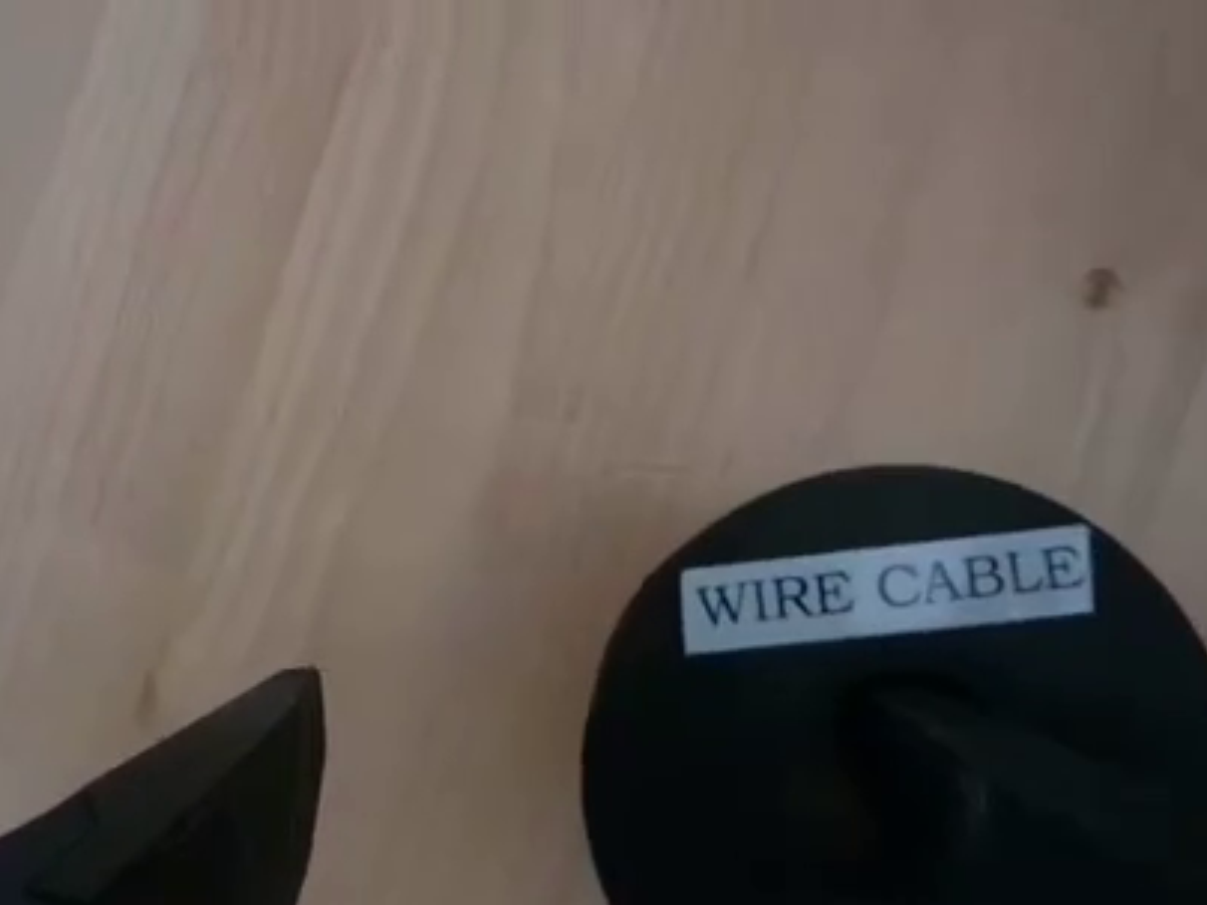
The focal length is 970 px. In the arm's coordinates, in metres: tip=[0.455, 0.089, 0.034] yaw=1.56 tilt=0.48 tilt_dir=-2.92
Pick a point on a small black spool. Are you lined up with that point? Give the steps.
Small black spool: at (808, 834)
Going straight down, the gripper lands at: (596, 711)
Offset right in the image ≈ 0.024 m
Offset up in the image ≈ -0.014 m
Image right, in the arm's axes = (cos(yaw), sin(yaw)) = (cos(1.56), sin(1.56)) = (0.011, 1.000)
Image up, in the arm's axes = (-sin(yaw), cos(yaw)) = (-1.000, 0.011)
Move = offset right · image right + offset up · image up = 0.024 · (0.011, 1.000) + (-0.014) · (-1.000, 0.011) = (0.014, 0.024) m
New position = tip + move = (0.455, 0.089) + (0.014, 0.024) = (0.469, 0.113) m
Length of the move = √(0.014² + 0.024²) = 0.028 m
Lined up (within 0.02 m)? 0.028 ≥ 0.02, so no
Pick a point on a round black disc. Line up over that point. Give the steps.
Round black disc: at (814, 601)
Going straight down, the gripper lands at: (596, 711)
Offset right in the image ≈ 0.025 m
Offset up in the image ≈ 0.012 m
Image right, in the arm's axes = (cos(yaw), sin(yaw)) = (cos(1.56), sin(1.56)) = (0.011, 1.000)
Image up, in the arm's axes = (-sin(yaw), cos(yaw)) = (-1.000, 0.011)
Move = offset right · image right + offset up · image up = 0.025 · (0.011, 1.000) + 0.012 · (-1.000, 0.011) = (-0.012, 0.025) m
New position = tip + move = (0.455, 0.089) + (-0.012, 0.025) = (0.443, 0.114) m
Length of the move = √((-0.012)² + 0.025²) = 0.028 m
Already lined up (within 0.02 m)? 0.028 ≥ 0.02, so no
